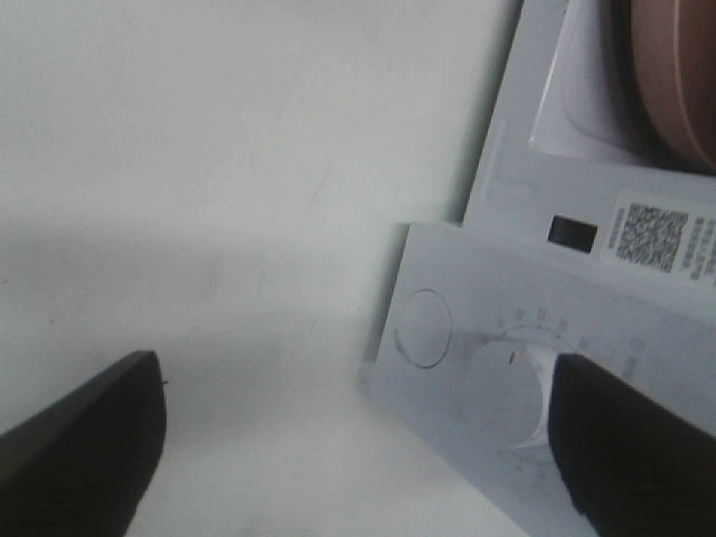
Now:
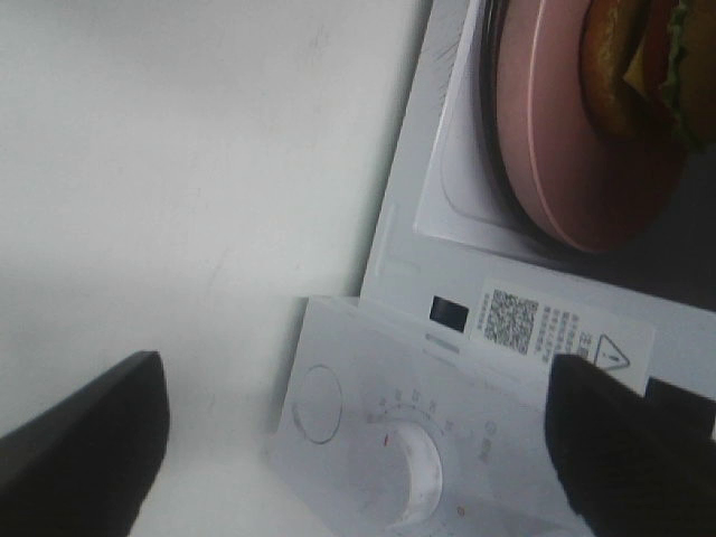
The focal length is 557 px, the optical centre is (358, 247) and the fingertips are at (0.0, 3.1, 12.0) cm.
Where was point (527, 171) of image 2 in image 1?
[668, 78]
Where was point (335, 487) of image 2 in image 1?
[445, 411]
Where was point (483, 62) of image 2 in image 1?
out of view
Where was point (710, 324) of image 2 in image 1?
out of view
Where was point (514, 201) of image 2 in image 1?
[638, 121]
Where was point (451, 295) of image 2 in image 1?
[575, 214]
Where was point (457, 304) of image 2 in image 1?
[582, 223]
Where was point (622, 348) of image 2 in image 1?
out of view
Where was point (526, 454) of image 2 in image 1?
[681, 371]
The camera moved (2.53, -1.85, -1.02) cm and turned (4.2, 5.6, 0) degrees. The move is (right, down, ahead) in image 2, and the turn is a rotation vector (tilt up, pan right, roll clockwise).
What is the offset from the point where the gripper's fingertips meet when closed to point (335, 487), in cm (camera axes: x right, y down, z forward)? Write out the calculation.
Same point in image 1: (445, 411)
Lens distortion: small
With the camera's turn undone = (445, 411) rotated by (-4.2, -5.6, 0) degrees = (391, 454)
Parallax in x = 391 - 335 = 56 px
Pixels from centre = 391 - 358 = 33 px
Depth = (focal length * move right - pixels from centre * move ahead) / parallax = (557 * 2.53 - 33 * (-1.02)) / 56 = (1409.21 - (-33.66)) / 56 = 1442.87 / 56 = 25.8 cm
Right of the camera = (x - centre x) * depth / focal length = (335 - 358) * 25.8 / 557 = -1.1 cm
Down from the camera = (y - centre y) * depth / focal length = (487 - 247) * 25.8 / 557 = 11.1 cm
Offset = (right, down, depth) - fingertips = (-1.1, 11.1, 25.8) - (0.0, 3.1, 12.0) = (-1.1, 8.0, 13.8) cm
Between the fingers? no
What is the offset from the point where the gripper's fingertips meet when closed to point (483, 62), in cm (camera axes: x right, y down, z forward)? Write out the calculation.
Same point in image 1: out of view, so can't triangulate
Depth by eye: about 28.3 cm
Right of the camera = (x - centre x) * depth / focal length = (483 - 358) * 28.3 / 557 = 6.4 cm
Down from the camera = (y - centre y) * depth / focal length = (62 - 247) * 28.3 / 557 = -9.4 cm
Offset = (right, down, depth) - fingertips = (6.4, -9.4, 28.3) - (0.0, 3.1, 12.0) = (6.4, -12.5, 16.3) cm
Between the fingers? no
